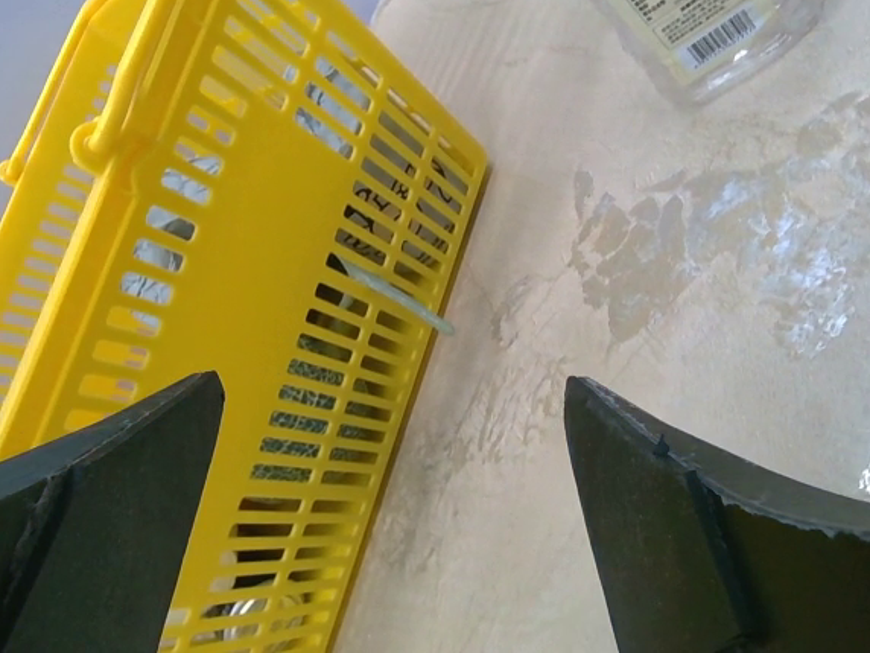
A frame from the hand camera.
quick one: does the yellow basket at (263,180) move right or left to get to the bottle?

right

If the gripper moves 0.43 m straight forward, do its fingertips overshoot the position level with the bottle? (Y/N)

Y

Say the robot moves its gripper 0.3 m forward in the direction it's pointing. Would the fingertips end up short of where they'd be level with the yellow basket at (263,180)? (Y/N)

N

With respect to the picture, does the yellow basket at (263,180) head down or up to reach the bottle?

up

